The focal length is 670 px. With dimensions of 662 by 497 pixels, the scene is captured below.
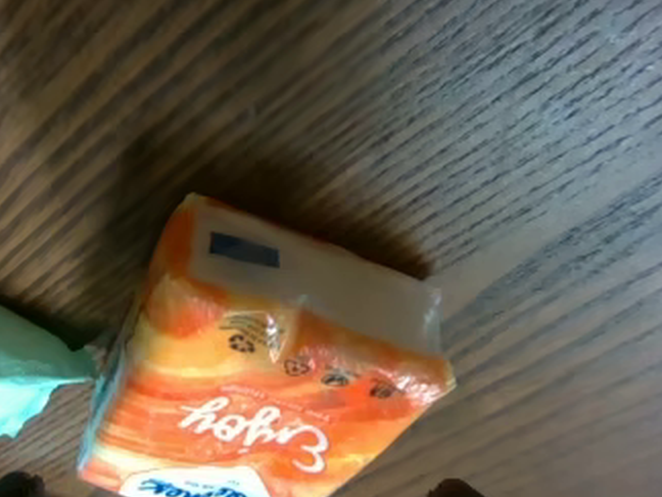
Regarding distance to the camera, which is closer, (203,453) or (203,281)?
(203,281)

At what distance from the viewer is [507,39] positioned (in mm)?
100

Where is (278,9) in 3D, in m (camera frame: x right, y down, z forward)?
(-0.008, -0.034, 0.095)

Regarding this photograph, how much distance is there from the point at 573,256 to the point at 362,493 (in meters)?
0.100

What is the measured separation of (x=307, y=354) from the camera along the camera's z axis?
109 millimetres

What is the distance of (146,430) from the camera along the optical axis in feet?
0.402

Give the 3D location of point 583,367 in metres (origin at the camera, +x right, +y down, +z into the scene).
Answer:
(0.054, 0.026, 0.152)

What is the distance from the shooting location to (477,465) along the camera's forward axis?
0.181 meters

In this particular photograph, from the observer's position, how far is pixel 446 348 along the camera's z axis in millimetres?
148

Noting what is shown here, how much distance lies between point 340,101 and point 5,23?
0.171 ft

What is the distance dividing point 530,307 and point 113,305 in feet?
0.282

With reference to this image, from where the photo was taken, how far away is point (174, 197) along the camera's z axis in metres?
0.117

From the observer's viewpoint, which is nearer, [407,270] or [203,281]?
[203,281]

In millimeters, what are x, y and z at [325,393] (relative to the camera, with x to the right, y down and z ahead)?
(-1, 25, 115)

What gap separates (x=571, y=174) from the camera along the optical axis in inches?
4.59

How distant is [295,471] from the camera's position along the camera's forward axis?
5.22 inches

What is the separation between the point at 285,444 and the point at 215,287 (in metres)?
0.041

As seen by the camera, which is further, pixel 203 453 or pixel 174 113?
pixel 203 453

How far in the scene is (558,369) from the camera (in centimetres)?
15.3
